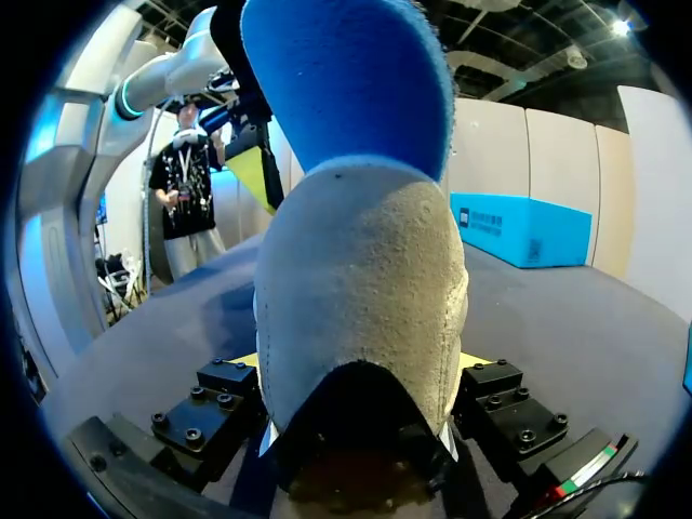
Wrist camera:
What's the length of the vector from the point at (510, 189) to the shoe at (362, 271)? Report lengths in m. My estimate is 2.130 m.
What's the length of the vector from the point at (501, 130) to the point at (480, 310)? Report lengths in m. My estimate is 2.053 m.
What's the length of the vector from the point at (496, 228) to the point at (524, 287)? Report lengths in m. My estimate is 0.203 m.
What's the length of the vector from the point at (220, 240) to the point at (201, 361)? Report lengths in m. My estimate is 1.490 m.
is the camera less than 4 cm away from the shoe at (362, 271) No
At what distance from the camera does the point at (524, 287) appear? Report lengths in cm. It's 28.8 cm away.
